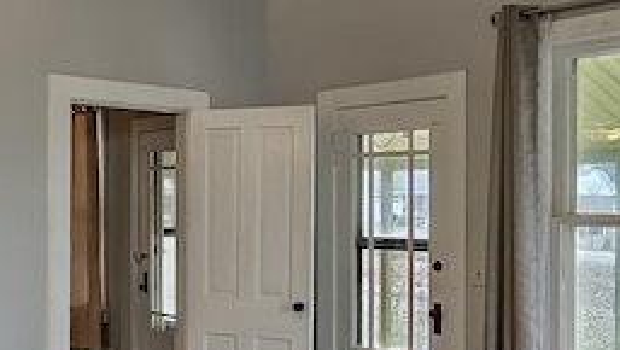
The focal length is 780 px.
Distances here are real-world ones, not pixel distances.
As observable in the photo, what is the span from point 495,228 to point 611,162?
63 cm

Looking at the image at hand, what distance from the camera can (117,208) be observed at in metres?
6.82

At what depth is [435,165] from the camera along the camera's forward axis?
14.7 feet

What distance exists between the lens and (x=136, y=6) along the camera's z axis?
4685mm

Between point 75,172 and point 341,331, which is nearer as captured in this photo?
point 341,331

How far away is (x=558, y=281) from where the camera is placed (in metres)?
3.94

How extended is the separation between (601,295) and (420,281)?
104 centimetres

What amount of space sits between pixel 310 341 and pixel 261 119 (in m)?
1.37

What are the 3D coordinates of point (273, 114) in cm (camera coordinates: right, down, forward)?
(-22, -36, 478)

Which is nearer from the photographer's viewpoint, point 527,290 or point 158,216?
point 527,290

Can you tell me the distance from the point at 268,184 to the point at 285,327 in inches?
34.0

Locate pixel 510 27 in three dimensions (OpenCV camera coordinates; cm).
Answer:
(100, -73, 399)

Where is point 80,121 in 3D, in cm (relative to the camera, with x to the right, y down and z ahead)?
(-203, -46, 688)

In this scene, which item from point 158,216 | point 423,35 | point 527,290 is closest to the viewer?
point 527,290

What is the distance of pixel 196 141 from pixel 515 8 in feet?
6.81

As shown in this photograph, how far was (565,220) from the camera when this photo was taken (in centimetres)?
394

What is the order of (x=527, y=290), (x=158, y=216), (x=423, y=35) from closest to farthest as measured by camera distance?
(x=527, y=290) → (x=423, y=35) → (x=158, y=216)

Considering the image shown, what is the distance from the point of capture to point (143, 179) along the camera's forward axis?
257 inches

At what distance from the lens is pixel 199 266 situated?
4886 mm

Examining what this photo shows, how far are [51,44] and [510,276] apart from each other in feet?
8.97

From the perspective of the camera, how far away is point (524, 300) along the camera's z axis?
385 cm

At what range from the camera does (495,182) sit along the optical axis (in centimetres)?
401

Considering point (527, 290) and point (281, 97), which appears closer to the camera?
point (527, 290)
